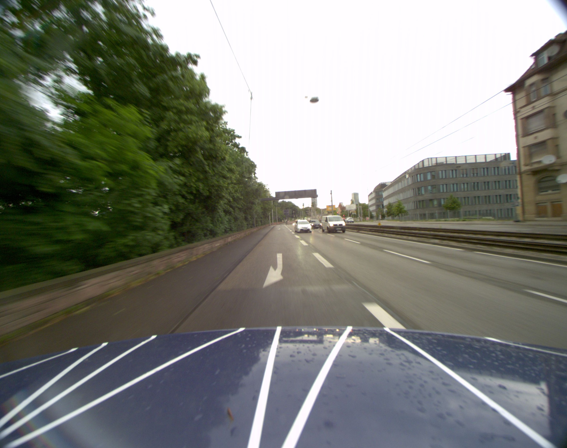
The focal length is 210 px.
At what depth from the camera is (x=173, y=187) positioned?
8101 mm

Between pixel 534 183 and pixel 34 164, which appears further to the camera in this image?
pixel 534 183

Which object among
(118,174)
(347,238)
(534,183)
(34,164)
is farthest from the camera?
(534,183)

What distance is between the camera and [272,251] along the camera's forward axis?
451 inches

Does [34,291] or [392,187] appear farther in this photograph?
[392,187]

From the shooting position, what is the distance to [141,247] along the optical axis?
688 centimetres

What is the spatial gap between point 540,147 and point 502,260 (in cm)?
2632

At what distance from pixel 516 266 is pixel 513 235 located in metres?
9.68

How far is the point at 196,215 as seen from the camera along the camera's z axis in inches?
423

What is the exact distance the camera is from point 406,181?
64.6m

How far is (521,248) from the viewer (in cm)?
906

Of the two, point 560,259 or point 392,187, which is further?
point 392,187

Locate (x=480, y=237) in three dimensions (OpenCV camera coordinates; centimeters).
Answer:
(1190, 83, 1293)

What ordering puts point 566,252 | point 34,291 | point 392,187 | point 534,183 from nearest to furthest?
point 34,291, point 566,252, point 534,183, point 392,187

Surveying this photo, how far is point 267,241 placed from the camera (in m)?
17.0

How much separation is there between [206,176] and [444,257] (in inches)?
446

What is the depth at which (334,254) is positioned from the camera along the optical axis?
990 centimetres

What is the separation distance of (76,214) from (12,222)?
1.44 m

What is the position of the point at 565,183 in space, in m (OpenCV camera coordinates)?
(27.66, -3.95, 21.08)

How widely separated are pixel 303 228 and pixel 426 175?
48766 mm

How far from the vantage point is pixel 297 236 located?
21.8m

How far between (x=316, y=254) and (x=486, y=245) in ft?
24.7

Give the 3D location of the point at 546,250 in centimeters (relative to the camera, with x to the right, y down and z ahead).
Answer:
(1007, 104, 824)
